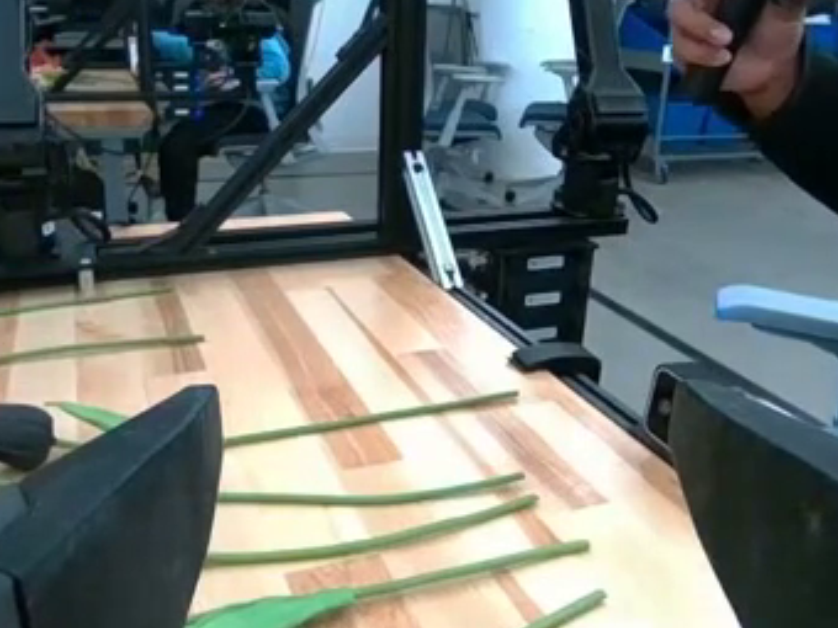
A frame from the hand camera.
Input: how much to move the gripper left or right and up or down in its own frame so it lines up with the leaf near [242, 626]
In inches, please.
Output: Left: 2.8 in, then down: 7.9 in
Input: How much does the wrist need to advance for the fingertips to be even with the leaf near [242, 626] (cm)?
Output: 17.5 cm
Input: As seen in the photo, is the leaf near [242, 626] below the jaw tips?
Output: Yes
